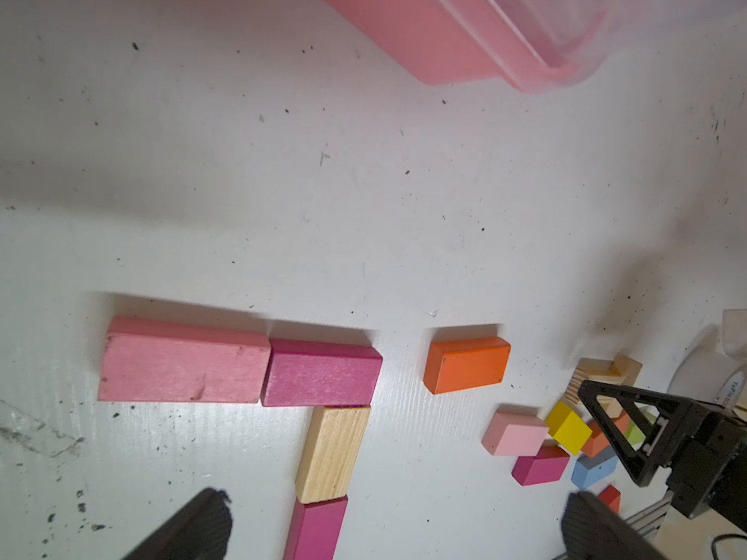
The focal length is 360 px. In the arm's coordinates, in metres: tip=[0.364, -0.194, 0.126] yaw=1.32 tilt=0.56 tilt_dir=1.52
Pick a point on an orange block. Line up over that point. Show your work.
Orange block: at (465, 364)
Spot straight below the gripper: (296, 356)
Offset right in the picture ≈ 0.107 m
Offset up in the picture ≈ -0.035 m
Picture right, in the arm's axes = (cos(yaw), sin(yaw)) = (cos(1.32), sin(1.32)) = (0.248, 0.969)
Picture up, in the arm's axes = (-sin(yaw), cos(yaw)) = (-0.969, 0.248)
Move = offset right × picture right + offset up × picture up = 0.107 × (0.248, 0.969) + (-0.035) × (-0.969, 0.248) = (0.060, 0.095) m
Goal = tip + move = (0.364, -0.194) + (0.060, 0.095) = (0.424, -0.099) m
Distance to move = √(0.060² + 0.095²) = 0.112 m
Lined up before moving (within 0.02 m)? 0.112 ≥ 0.02, so no
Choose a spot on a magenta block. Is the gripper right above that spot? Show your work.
Magenta block: at (317, 518)
Spot straight below the gripper: (296, 356)
Offset right in the picture ≈ 0.003 m
Offset up in the picture ≈ -0.107 m
Picture right, in the arm's axes = (cos(yaw), sin(yaw)) = (cos(1.32), sin(1.32)) = (0.248, 0.969)
Picture up, in the arm's axes = (-sin(yaw), cos(yaw)) = (-0.969, 0.248)
Move = offset right × picture right + offset up × picture up = 0.003 × (0.248, 0.969) + (-0.107) × (-0.969, 0.248) = (0.104, -0.024) m
Goal = tip + move = (0.364, -0.194) + (0.104, -0.024) = (0.468, -0.218) m
Distance to move = √(0.104² + (-0.024)²) = 0.107 m
Lined up (within 0.02 m)? 0.107 ≥ 0.02, so no
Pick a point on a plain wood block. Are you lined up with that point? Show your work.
Plain wood block: at (338, 425)
Spot straight below the gripper: (296, 356)
Offset right in the picture ≈ 0.020 m
Offset up in the picture ≈ -0.049 m
Picture right, in the arm's axes = (cos(yaw), sin(yaw)) = (cos(1.32), sin(1.32)) = (0.248, 0.969)
Picture up, in the arm's axes = (-sin(yaw), cos(yaw)) = (-0.969, 0.248)
Move = offset right × picture right + offset up × picture up = 0.020 × (0.248, 0.969) + (-0.049) × (-0.969, 0.248) = (0.052, 0.007) m
Goal = tip + move = (0.364, -0.194) + (0.052, 0.007) = (0.416, -0.187) m
Distance to move = √(0.052² + 0.007²) = 0.052 m
Lined up (within 0.02 m)? 0.052 ≥ 0.02, so no
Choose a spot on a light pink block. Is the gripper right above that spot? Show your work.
Light pink block: at (515, 434)
Spot straight below the gripper: (296, 356)
Offset right in the picture ≈ 0.165 m
Offset up in the picture ≈ -0.114 m
Picture right, in the arm's axes = (cos(yaw), sin(yaw)) = (cos(1.32), sin(1.32)) = (0.248, 0.969)
Picture up, in the arm's axes = (-sin(yaw), cos(yaw)) = (-0.969, 0.248)
Move = offset right × picture right + offset up × picture up = 0.165 × (0.248, 0.969) + (-0.114) × (-0.969, 0.248) = (0.151, 0.132) m
Goal = tip + move = (0.364, -0.194) + (0.151, 0.132) = (0.515, -0.062) m
Distance to move = √(0.151² + 0.132²) = 0.201 m
Lined up (within 0.02 m)? 0.201 ≥ 0.02, so no
